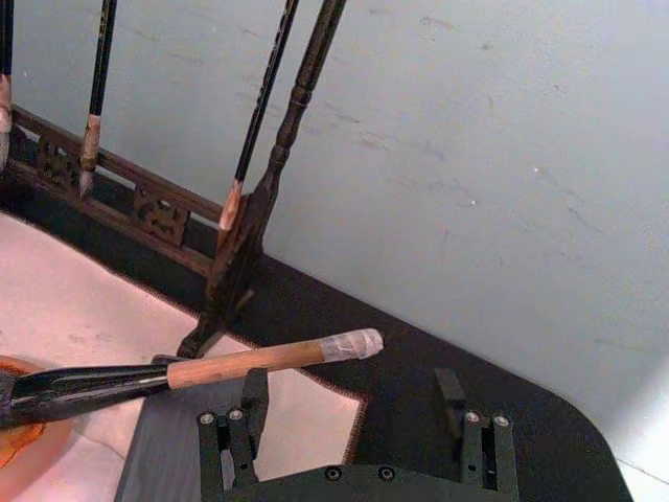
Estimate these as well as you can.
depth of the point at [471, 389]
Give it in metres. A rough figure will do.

Roughly 0.40 metres.

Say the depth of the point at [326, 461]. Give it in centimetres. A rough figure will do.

It's roughly 28 centimetres from the lens.

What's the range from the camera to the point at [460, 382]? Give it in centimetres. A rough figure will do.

It's 41 centimetres away.

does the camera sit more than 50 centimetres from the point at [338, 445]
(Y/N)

N

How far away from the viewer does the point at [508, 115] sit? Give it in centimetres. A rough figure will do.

Around 38 centimetres.

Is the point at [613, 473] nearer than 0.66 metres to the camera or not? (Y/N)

Y

